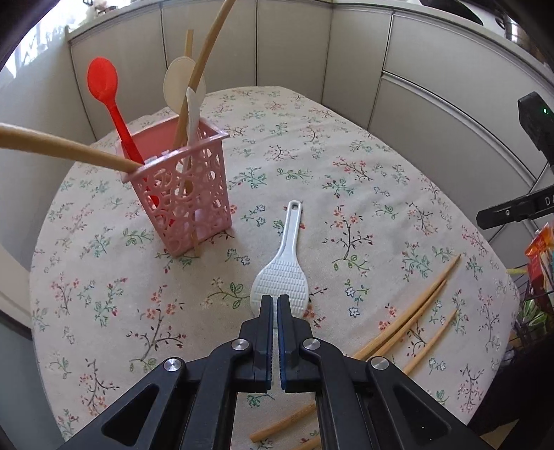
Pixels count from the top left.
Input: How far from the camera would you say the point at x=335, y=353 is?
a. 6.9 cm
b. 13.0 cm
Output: a
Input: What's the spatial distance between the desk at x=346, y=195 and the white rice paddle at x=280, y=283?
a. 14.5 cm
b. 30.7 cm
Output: a
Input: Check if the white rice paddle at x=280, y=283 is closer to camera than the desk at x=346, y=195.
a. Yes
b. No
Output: a
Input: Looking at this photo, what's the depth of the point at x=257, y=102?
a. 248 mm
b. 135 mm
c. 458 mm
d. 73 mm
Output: c
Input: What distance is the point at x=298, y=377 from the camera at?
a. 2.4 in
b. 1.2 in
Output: a
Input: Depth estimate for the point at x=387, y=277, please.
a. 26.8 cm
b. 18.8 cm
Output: b
